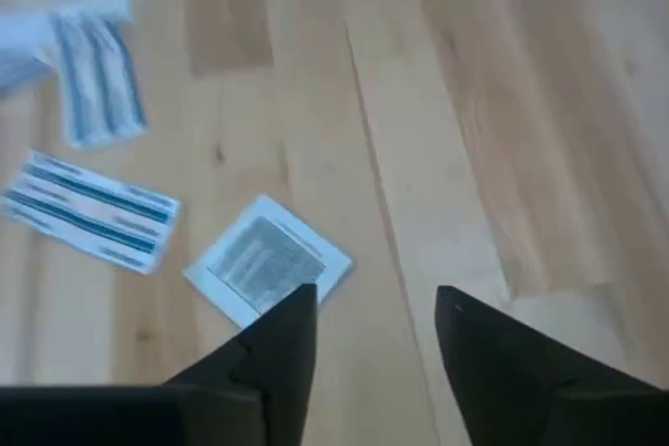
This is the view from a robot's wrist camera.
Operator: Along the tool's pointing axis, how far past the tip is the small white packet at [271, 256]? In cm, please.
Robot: 7 centimeters.
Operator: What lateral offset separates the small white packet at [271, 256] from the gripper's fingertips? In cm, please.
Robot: For the small white packet at [271, 256]: 4 centimeters left.
